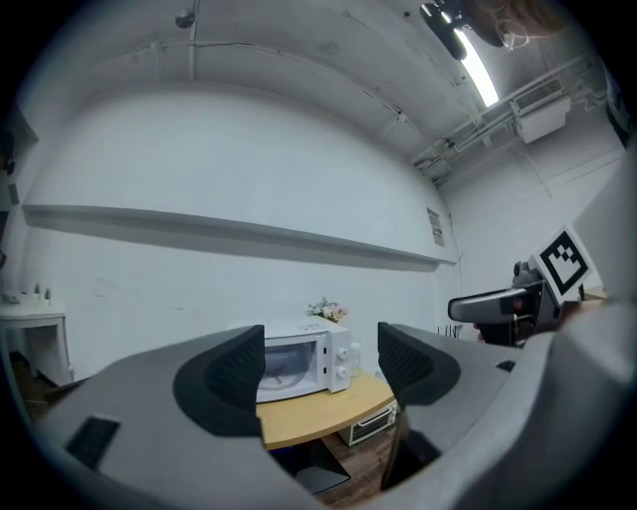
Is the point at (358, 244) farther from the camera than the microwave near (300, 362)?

yep

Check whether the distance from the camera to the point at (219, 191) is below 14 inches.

nope

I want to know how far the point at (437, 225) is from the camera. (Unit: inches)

around 76.2 inches

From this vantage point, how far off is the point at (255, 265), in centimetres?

around 87.9 centimetres

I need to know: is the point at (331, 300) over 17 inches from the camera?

yep

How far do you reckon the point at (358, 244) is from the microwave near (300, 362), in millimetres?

around 878 millimetres

